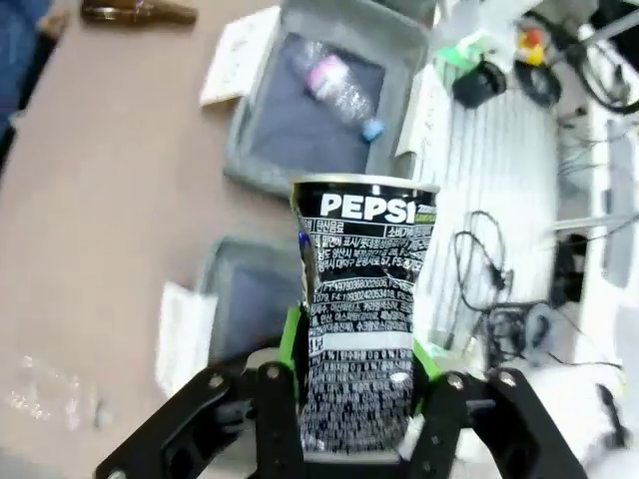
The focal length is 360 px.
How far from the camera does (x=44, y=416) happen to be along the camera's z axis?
323mm

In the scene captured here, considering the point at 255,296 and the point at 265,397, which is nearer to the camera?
the point at 265,397

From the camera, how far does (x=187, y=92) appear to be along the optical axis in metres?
0.411

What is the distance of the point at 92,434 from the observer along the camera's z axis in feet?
1.113

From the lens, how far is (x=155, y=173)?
39.3 cm

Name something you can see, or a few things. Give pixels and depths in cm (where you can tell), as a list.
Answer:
- grey basket (246, 161)
- brown glass bottle (140, 13)
- clear plastic bottle (334, 75)
- black-and-silver Pepsi can (364, 249): 11.5 cm

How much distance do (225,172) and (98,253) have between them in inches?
7.14

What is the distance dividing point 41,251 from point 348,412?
0.416 m

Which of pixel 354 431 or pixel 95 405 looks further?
pixel 95 405

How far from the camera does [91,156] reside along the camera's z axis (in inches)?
14.16

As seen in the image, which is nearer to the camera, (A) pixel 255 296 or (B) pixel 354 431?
(B) pixel 354 431

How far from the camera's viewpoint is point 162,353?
379 millimetres

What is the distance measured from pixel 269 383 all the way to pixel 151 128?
406mm

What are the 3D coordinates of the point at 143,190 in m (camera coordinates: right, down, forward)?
(-0.219, -0.081, 0.387)

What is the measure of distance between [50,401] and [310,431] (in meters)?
0.417

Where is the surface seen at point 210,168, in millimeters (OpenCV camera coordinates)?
(-143, -111, 418)

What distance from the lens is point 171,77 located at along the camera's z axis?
401mm

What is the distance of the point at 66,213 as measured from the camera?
1.136ft
